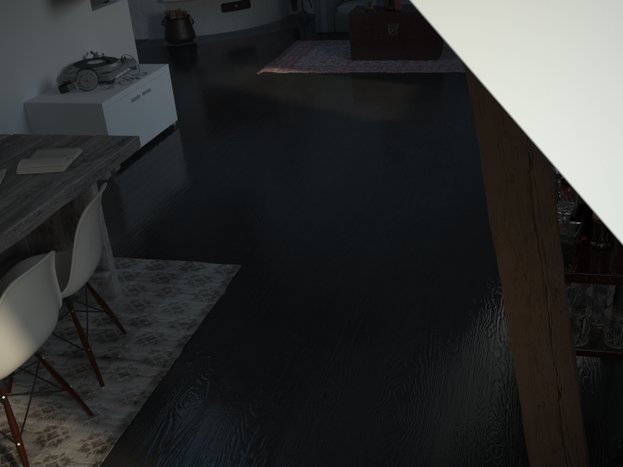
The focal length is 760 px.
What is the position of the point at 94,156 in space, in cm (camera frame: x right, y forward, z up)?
(-97, 350, 35)

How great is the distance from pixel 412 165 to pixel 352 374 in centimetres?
234

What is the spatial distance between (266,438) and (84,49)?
169 inches

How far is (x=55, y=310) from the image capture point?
2.79 m

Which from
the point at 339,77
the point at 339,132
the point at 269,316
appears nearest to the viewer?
the point at 269,316

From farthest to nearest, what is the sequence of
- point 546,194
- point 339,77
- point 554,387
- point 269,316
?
point 339,77 > point 269,316 > point 554,387 > point 546,194

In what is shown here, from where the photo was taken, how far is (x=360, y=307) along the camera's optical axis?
363cm

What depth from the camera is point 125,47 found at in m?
6.80

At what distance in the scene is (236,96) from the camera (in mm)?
7101

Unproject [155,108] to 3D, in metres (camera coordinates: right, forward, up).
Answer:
(-1.22, 6.06, 0.98)

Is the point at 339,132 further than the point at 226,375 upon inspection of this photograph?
Yes

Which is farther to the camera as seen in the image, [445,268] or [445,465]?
[445,268]

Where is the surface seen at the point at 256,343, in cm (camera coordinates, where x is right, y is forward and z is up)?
(-24, 344, -49)

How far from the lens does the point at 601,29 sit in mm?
745

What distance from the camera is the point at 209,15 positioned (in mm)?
9716

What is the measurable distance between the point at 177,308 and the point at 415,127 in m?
2.87

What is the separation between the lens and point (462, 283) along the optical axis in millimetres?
3741

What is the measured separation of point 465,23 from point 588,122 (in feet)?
0.55

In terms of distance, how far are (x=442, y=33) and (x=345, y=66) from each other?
715 cm

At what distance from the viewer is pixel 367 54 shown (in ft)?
26.0

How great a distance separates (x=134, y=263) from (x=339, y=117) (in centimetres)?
263

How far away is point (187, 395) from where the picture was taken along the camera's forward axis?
3.15 metres
